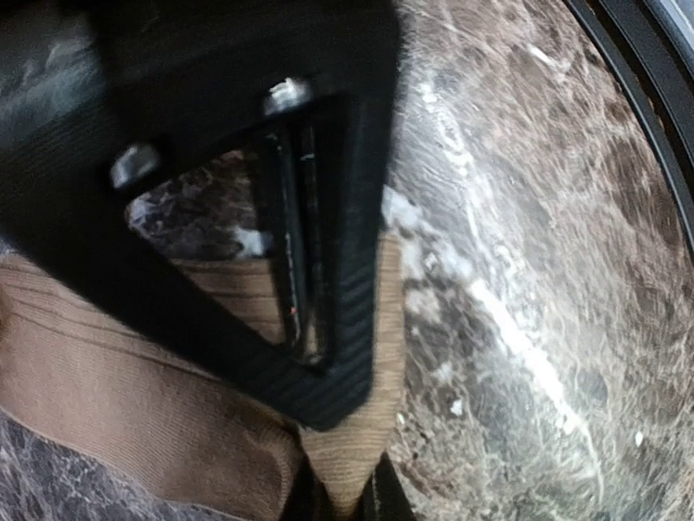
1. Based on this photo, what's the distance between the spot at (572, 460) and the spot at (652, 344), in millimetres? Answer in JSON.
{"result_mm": 46}
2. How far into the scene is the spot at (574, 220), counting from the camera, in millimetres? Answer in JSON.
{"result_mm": 95}
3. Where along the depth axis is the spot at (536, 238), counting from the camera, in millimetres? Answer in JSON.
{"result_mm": 96}
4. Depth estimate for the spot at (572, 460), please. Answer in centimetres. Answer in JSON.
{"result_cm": 9.0}
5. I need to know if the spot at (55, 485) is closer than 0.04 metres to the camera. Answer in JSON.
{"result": false}
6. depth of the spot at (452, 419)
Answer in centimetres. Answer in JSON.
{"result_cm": 9.5}
